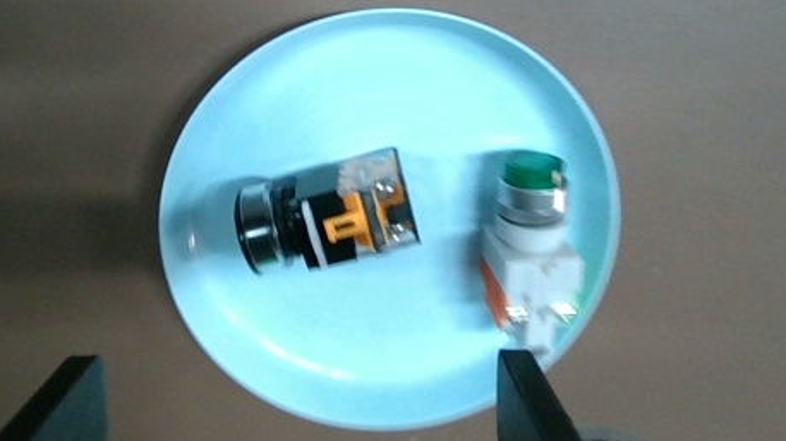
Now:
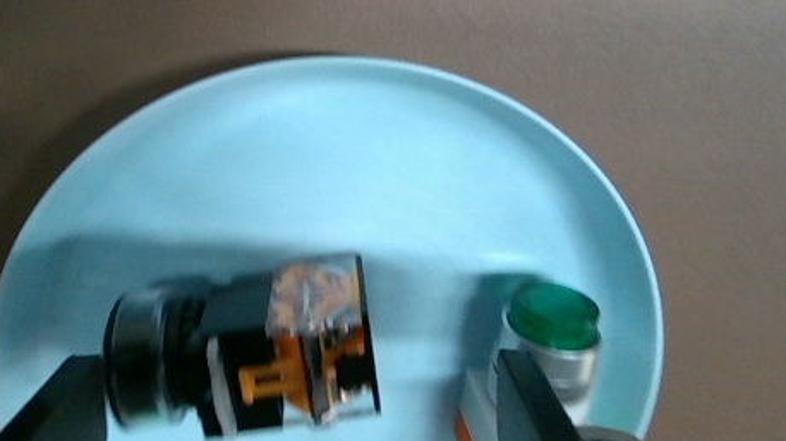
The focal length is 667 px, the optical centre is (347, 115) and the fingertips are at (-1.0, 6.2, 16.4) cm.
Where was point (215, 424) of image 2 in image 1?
[314, 259]
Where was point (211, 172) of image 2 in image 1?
[286, 103]
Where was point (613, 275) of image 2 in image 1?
[574, 141]
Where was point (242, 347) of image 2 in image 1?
[324, 204]
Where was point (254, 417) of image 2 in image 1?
[338, 253]
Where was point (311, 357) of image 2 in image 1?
[369, 208]
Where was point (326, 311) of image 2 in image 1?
[376, 179]
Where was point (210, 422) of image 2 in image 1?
[310, 258]
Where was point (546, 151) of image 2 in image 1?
[516, 60]
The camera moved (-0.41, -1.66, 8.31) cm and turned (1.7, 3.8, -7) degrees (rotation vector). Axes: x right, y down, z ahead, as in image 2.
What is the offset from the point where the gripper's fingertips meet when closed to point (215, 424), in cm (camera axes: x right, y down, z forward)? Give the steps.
Same point in image 1: (314, 259)
Lens distortion: small
Without the rotation = (314, 259) rotated by (-1.7, -3.8, 7) degrees = (250, 273)
Parallax in y = 273 - 424 = -151 px
Pixels from centre = 273 - 115 = 158 px
Depth = (focal length * move down - pixels from centre * move ahead) / parallax = (667 * (-1.66) - 158 * 8.31) / (-151) = (-1107.22 - 1312.98) / (-151) = -2420.2 / (-151) = 16.0 cm
Right of the camera = (x - centre x) * depth / focal length = (215 - 347) * 16.0 / 667 = -3.2 cm
Down from the camera = (y - centre y) * depth / focal length = (424 - 115) * 16.0 / 667 = 7.4 cm
Offset = (right, down, depth) - fingertips = (-3.2, 7.4, 16.0) - (-1.0, 6.2, 16.4) = (-2.2, 1.2, -0.4) cm
Between the fingers? maybe
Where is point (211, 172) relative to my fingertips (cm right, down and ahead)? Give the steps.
Same point in image 1: (286, 103)
Lens distortion: small
Without the rotation = (286, 103) rotated by (-1.7, -3.8, 7) degrees = (242, 113)
Parallax in y = 113 - 172 = -59 px
Pixels from centre = 113 - 115 = -2 px
Depth = (focal length * move down - pixels from centre * move ahead) / parallax = (667 * (-1.66) - (-2) * 8.31) / (-59) = (-1107.22 - (-16.62)) / (-59) = -1090.6 / (-59) = 18.5 cm
Right of the camera = (x - centre x) * depth / focal length = (211 - 347) * 18.5 / 667 = -3.8 cm
Down from the camera = (y - centre y) * depth / focal length = (172 - 115) * 18.5 / 667 = 1.6 cm
Offset = (right, down, depth) - fingertips = (-3.8, 1.6, 18.5) - (-1.0, 6.2, 16.4) = (-2.8, -4.6, 2.1) cm
Between the fingers? no
